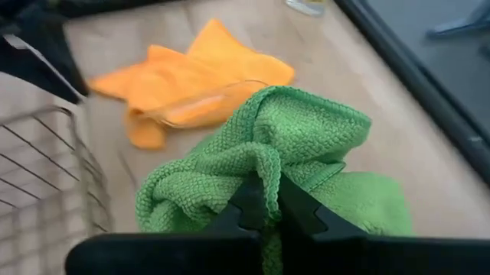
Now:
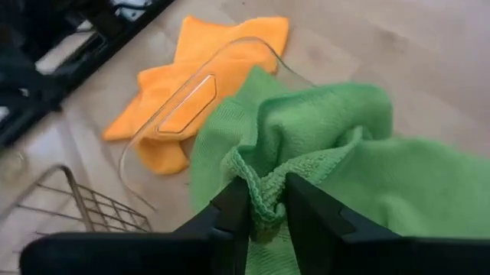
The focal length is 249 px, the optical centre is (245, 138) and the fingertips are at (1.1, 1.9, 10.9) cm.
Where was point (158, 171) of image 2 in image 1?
[135, 142]
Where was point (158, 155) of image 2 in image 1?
[143, 128]
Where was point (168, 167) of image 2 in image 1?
[146, 142]
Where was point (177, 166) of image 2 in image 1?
[155, 144]
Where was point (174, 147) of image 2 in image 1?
[159, 128]
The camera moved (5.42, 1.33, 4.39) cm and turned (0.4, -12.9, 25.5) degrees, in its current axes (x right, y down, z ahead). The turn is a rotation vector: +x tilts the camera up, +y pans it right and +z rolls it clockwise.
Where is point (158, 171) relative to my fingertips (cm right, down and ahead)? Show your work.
Same point in image 1: (135, 142)
Lens distortion: small
Corrected for the turn = (135, 142) rotated by (-0.4, 12.9, -25.5) degrees = (207, 176)
Disparity in x = 207 - 158 = 49 px
Pixels from centre = 207 - 245 = -38 px
Depth = (focal length * move right - pixels from centre * move ahead) / disparity = (249 * 5.42 - (-38) * 4.39) / 49 = (1349.58 - (-166.82)) / 49 = 1516.4 / 49 = 30.9 cm
Right of the camera = (x - centre x) * depth / focal length = (158 - 245) * 30.9 / 249 = -10.8 cm
Down from the camera = (y - centre y) * depth / focal length = (171 - 138) * 30.9 / 249 = 4.1 cm
Offset = (right, down, depth) - fingertips = (-10.8, 4.1, 30.9) - (1.1, 1.9, 10.9) = (-11.9, 2.2, 20.0) cm
Between the fingers? no
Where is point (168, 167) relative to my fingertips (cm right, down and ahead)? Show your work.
Same point in image 1: (146, 142)
Lens distortion: small
Corrected for the turn = (146, 142) rotated by (-0.4, 12.9, -25.5) degrees = (216, 171)
Disparity in x = 216 - 168 = 48 px
Pixels from centre = 216 - 245 = -29 px
Depth = (focal length * move right - pixels from centre * move ahead) / disparity = (249 * 5.42 - (-29) * 4.39) / 48 = (1349.58 - (-127.31)) / 48 = 1476.89 / 48 = 30.8 cm
Right of the camera = (x - centre x) * depth / focal length = (168 - 245) * 30.8 / 249 = -9.5 cm
Down from the camera = (y - centre y) * depth / focal length = (167 - 138) * 30.8 / 249 = 3.6 cm
Offset = (right, down, depth) - fingertips = (-9.5, 3.6, 30.8) - (1.1, 1.9, 10.9) = (-10.6, 1.7, 19.9) cm
Between the fingers? no
